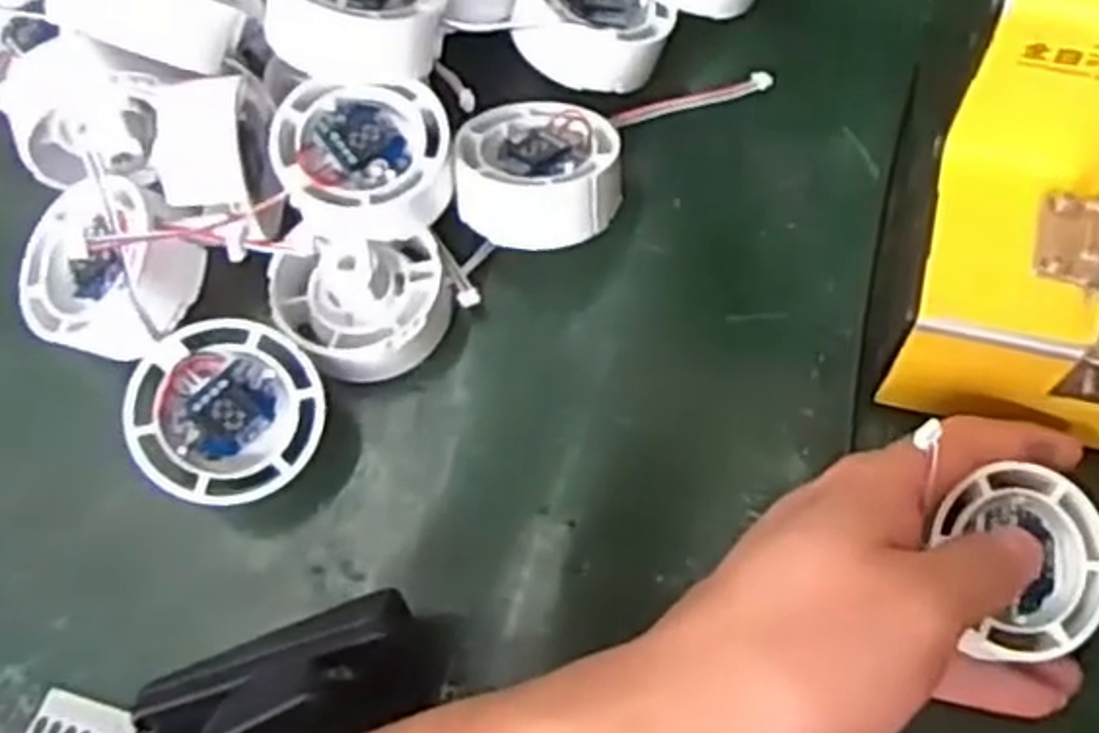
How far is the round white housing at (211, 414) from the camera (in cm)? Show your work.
Edge pixels: (120, 412), (327, 412)
Physical size ~ 6.3 cm
Size in pixels = 327 - 120 = 207 px
Focal length ~ 1140 px
Distance from the camera = focal length * physical size / size in pixels = 1140 * 6.3 / 207 = 34.7 cm
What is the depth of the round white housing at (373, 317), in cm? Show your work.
Edge pixels: (269, 307), (456, 307)
Physical size ~ 6.0 cm
Size in pixels = 456 - 269 = 187 px
Distance from the camera = focal length * physical size / size in pixels = 1140 * 6.0 / 187 = 36.6 cm
